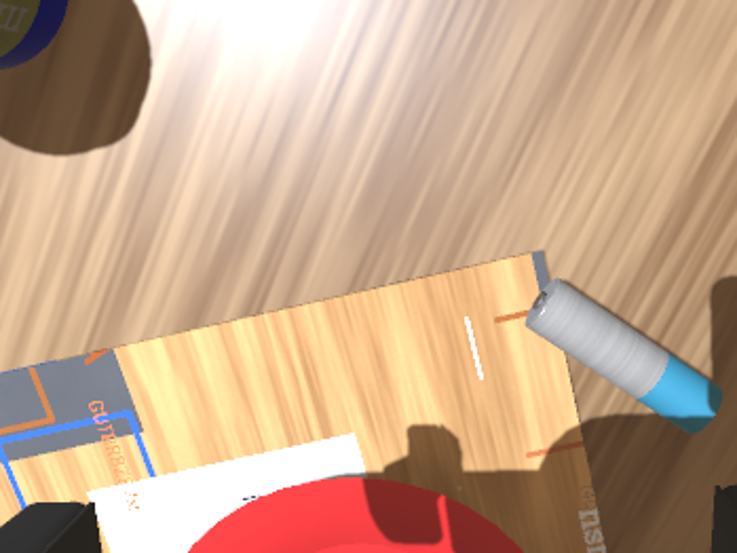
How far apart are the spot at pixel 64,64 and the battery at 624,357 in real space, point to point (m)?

about 0.190 metres

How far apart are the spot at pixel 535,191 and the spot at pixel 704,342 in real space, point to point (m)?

about 0.076 metres

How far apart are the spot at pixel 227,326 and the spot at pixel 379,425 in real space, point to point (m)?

about 0.059 metres

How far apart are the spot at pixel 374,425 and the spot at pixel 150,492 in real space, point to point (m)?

about 0.081 metres

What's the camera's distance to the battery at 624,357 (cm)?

about 22.9 centimetres

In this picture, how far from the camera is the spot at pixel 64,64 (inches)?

about 10.0 inches

